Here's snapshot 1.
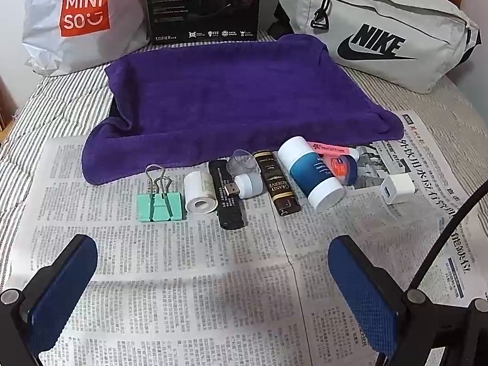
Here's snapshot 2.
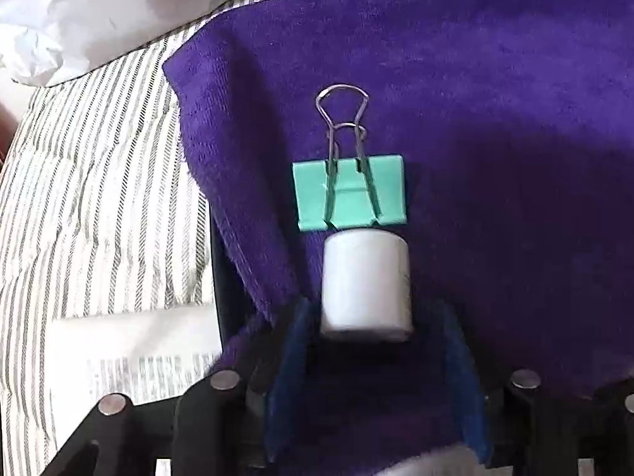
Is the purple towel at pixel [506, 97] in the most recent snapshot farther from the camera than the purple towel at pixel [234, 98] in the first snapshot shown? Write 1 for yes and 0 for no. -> 0
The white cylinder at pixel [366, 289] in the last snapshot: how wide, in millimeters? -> 28 mm
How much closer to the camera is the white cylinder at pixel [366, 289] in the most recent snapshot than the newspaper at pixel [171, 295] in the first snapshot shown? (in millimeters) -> 85 mm
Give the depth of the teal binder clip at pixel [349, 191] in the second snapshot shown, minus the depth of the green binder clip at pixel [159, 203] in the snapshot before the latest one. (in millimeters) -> -107 mm
